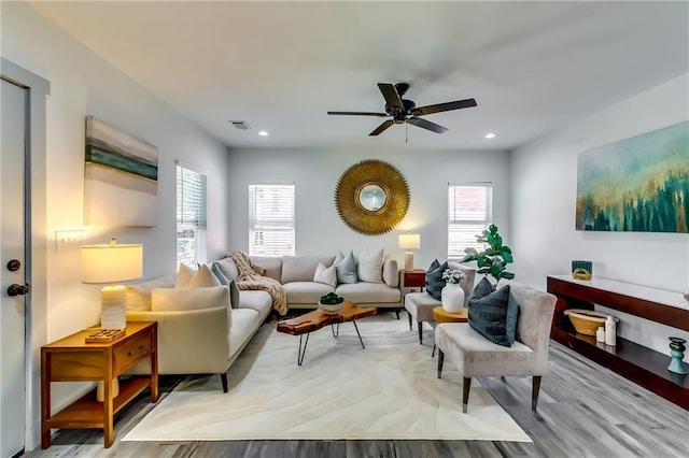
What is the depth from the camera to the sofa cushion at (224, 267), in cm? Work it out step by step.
Edges: (219, 259), (235, 280)
True span across the view ≈ 36.3 cm
Span in the image = sqrt((235 - 219)^2 + (280 - 259)^2) = 26 px
Focal length ≈ 320 px
Distance = focal length * true span / span in the image = 320 * 36.3 / 26 = 446.8 cm
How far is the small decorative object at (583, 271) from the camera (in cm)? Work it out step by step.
Edges: (571, 270), (592, 270)
True span across the view ≈ 24.8 cm
Span in the image = 592 - 571 = 21 px
Distance = focal length * true span / span in the image = 320 * 24.8 / 21 = 377.9 cm
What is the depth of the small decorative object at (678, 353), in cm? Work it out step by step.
Edges: (677, 337), (677, 374)
True span across the view ≈ 30.2 cm
Span in the image = 374 - 337 = 37 px
Distance = focal length * true span / span in the image = 320 * 30.2 / 37 = 261.2 cm
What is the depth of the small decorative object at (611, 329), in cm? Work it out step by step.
Edges: (611, 315), (610, 346)
True span across the view ≈ 30.8 cm
Span in the image = sqrt((611 - 610)^2 + (346 - 315)^2) = 31 px
Distance = focal length * true span / span in the image = 320 * 30.8 / 31 = 317.9 cm
